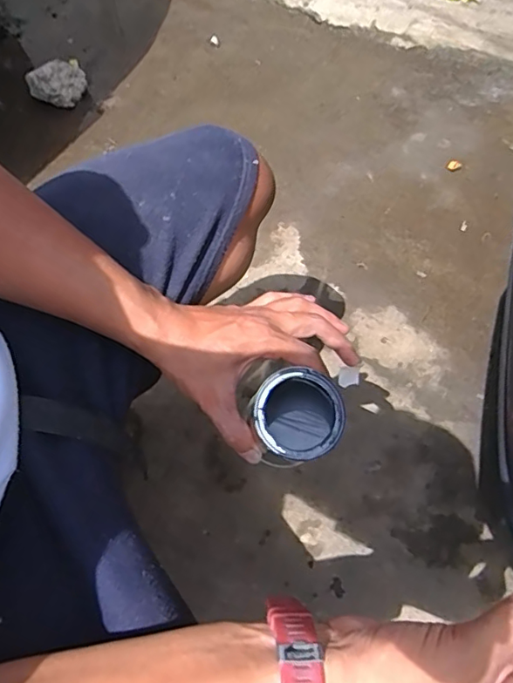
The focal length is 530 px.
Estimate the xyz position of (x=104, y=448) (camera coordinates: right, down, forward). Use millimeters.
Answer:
(-117, 82, 405)

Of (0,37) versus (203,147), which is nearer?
(203,147)

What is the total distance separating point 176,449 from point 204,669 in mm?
491

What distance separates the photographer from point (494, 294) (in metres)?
0.88

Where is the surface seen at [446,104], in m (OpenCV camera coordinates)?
(0.421, -0.528, 1.168)

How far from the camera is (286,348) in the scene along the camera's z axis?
0.43 m

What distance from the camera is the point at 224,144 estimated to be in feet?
1.63

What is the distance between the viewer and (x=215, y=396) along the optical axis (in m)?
0.42

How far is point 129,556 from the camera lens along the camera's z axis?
34.6cm

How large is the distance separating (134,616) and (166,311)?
218 millimetres

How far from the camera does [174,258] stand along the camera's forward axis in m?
0.47

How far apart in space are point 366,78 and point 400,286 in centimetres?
62.2

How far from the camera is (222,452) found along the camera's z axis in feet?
2.41

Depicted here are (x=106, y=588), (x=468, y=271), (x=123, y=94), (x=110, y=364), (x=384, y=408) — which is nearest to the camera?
(x=106, y=588)

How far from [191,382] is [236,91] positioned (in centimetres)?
99.8

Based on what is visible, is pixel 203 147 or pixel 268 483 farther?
pixel 268 483

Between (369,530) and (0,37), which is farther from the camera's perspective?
(0,37)

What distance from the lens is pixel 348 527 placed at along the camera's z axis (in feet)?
2.21

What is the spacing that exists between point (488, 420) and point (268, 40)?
105.4 cm

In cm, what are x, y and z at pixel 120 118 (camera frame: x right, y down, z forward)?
(-30.3, -49.8, 117.7)

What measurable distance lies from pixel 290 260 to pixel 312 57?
0.64 metres

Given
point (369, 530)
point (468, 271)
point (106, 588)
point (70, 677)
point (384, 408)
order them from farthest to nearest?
point (468, 271)
point (384, 408)
point (369, 530)
point (106, 588)
point (70, 677)

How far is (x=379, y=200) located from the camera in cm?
101.3
